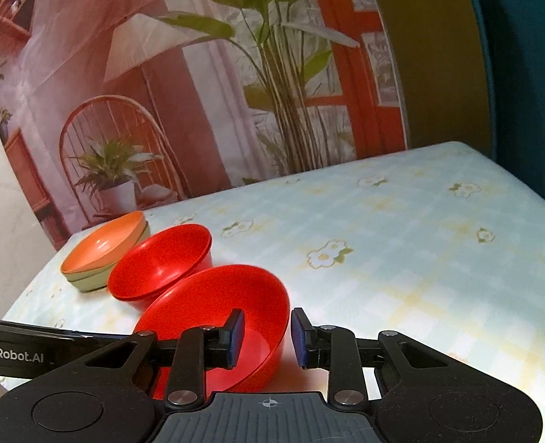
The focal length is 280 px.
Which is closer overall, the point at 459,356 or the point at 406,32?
the point at 459,356

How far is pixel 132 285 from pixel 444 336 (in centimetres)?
29.9

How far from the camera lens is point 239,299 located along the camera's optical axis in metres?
0.188

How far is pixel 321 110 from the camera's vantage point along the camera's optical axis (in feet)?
1.678

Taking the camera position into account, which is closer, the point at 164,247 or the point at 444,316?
the point at 444,316

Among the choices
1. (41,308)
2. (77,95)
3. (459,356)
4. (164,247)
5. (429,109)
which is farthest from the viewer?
(77,95)

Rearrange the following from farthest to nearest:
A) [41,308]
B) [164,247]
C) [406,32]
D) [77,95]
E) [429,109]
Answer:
[77,95]
[429,109]
[406,32]
[41,308]
[164,247]

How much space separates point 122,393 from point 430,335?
0.614ft

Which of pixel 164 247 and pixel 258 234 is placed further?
pixel 258 234

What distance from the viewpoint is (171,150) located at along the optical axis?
0.615 metres

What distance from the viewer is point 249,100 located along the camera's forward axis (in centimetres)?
53.1

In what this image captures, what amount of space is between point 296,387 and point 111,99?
69.9 centimetres

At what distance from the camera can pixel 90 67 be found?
51.2 cm

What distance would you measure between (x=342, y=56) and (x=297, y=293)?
440 millimetres

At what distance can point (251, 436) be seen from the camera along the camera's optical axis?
0.140 feet

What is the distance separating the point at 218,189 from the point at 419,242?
0.497m

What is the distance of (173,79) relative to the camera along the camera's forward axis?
521 mm

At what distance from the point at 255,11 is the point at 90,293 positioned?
56.3 centimetres

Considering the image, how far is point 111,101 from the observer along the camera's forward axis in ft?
1.837

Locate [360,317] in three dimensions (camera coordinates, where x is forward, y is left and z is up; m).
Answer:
(0.197, -0.067, -0.071)

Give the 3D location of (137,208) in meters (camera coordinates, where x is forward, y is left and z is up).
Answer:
(0.708, 0.365, 0.040)

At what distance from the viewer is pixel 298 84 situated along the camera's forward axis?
493 mm

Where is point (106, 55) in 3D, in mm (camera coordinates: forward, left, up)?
(495, 383, 402)
